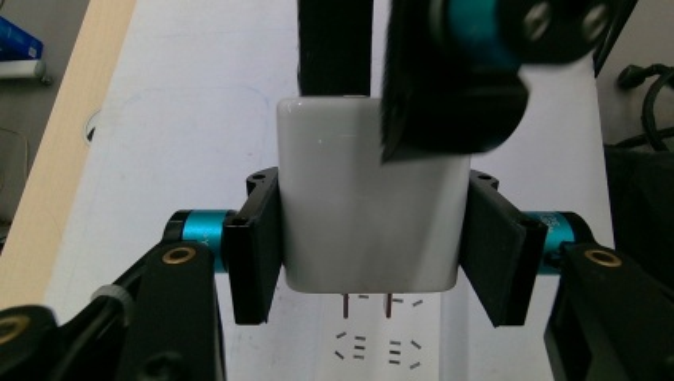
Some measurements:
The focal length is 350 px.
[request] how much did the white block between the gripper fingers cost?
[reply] i can't tell its price from a photo.
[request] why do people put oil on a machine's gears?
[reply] oil cuts down friction, so the gears turn smoothly and wear out more slowly.
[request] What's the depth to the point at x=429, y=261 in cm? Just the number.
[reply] 9.2
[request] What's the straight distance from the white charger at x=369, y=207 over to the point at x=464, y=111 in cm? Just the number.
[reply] 3.2
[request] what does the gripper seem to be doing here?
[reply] it looks like it's plugging a white charger into a power strip, or pulling it out.
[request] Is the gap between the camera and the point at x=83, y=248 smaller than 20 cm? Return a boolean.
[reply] false
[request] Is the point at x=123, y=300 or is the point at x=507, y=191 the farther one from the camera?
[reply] point at x=507, y=191
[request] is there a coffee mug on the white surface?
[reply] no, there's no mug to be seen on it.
